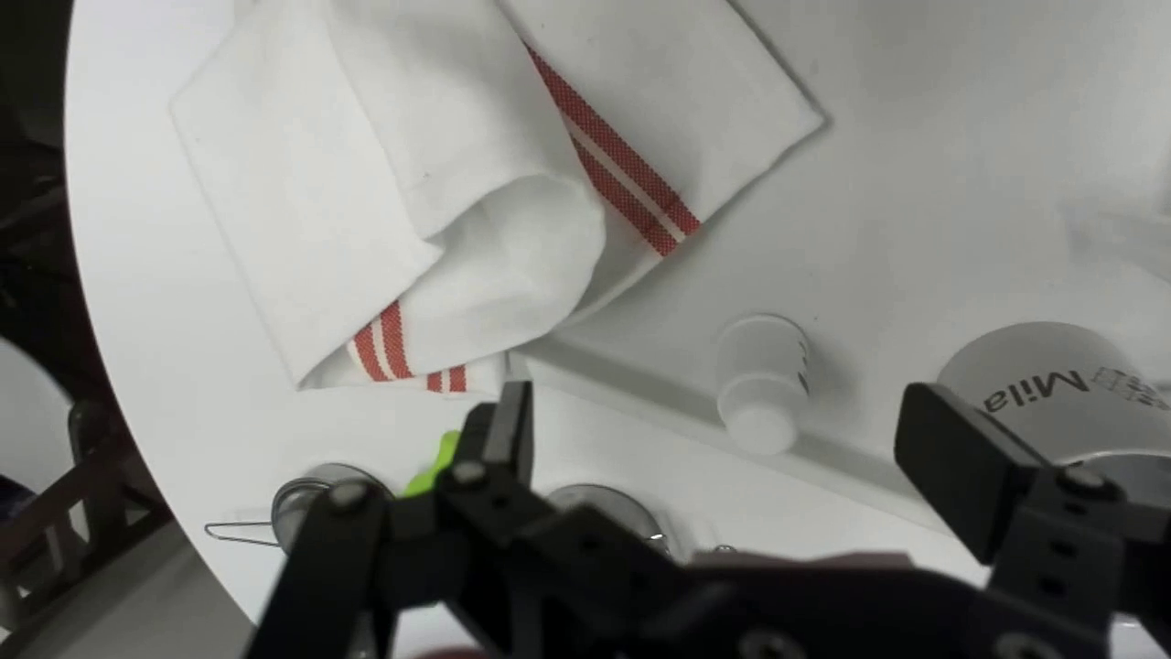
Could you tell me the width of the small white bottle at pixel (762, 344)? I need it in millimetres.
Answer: approximately 38 millimetres
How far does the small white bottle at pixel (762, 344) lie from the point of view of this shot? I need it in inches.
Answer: approximately 12.5 inches
